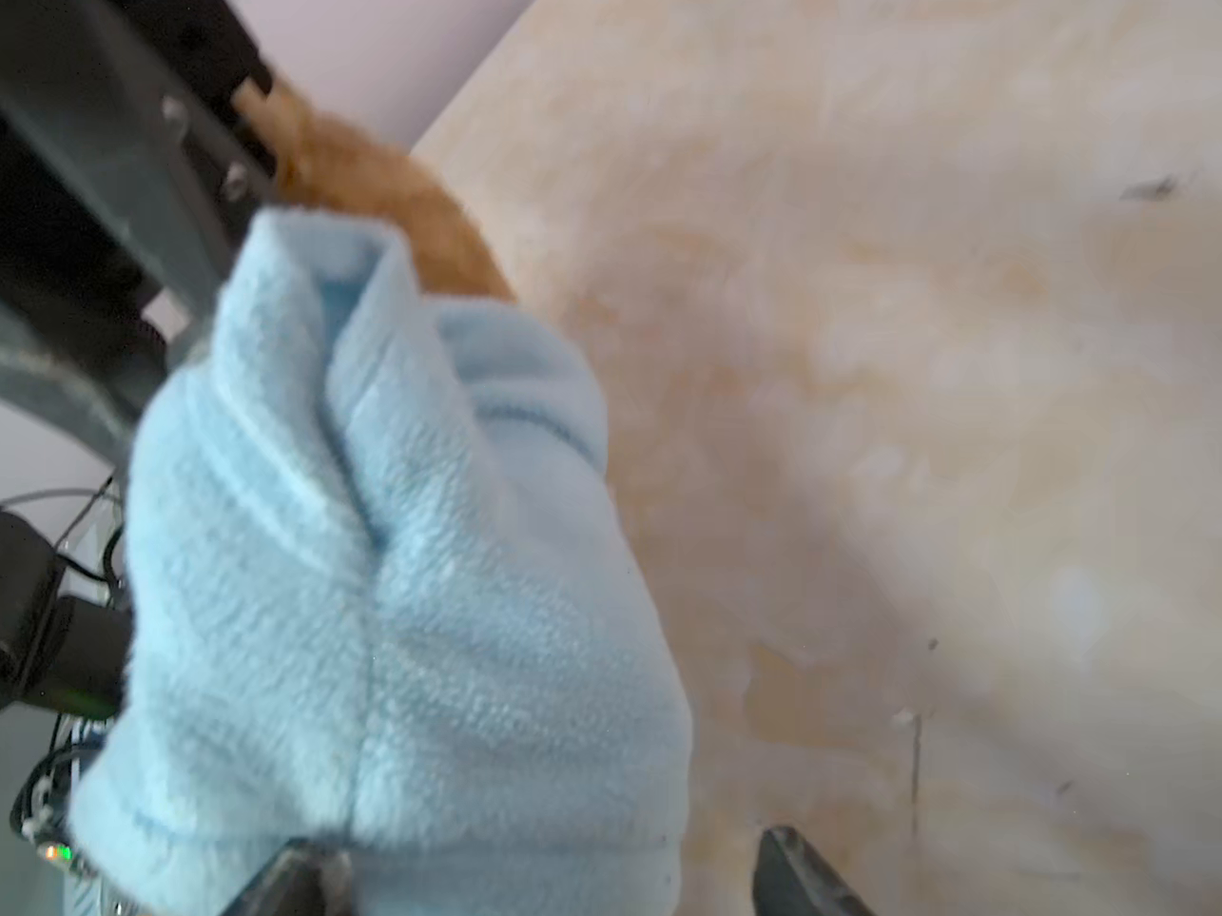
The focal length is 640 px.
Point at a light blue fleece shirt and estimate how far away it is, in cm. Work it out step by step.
Pixel: (407, 689)
Opposite edges: (126, 549), (660, 626)
Span in pixels = √((660 − 126)² + (626 − 549)²) = 540 px
Real span ≈ 8.0 cm
Depth = focal length × real span / span in pixels = 640 × 8.0 / 540 = 9.5 cm
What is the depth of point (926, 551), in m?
0.196
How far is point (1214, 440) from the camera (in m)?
0.169
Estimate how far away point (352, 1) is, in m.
0.572
